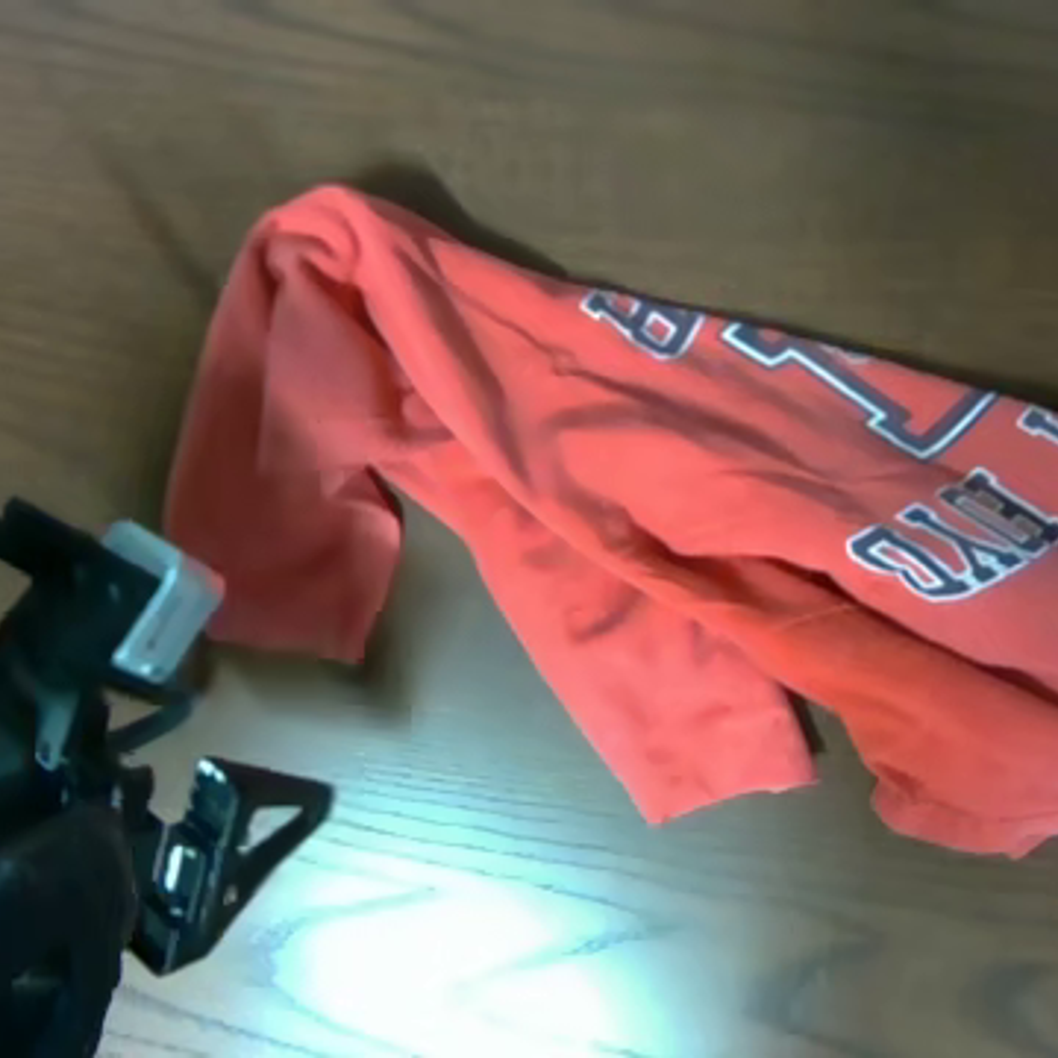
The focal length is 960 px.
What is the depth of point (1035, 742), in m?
0.36
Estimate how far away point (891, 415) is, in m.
0.41
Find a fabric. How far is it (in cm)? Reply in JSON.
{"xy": [759, 515], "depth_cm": 38.0}
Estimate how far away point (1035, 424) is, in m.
0.39
